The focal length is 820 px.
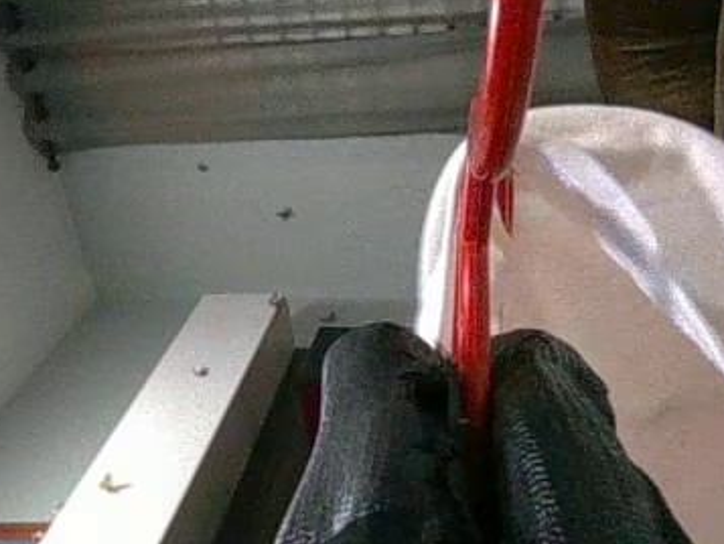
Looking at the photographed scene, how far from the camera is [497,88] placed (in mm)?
76

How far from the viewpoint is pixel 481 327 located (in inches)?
3.30

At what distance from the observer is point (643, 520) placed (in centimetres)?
6.3

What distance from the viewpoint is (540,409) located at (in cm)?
7.4

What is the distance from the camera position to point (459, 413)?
0.253 ft
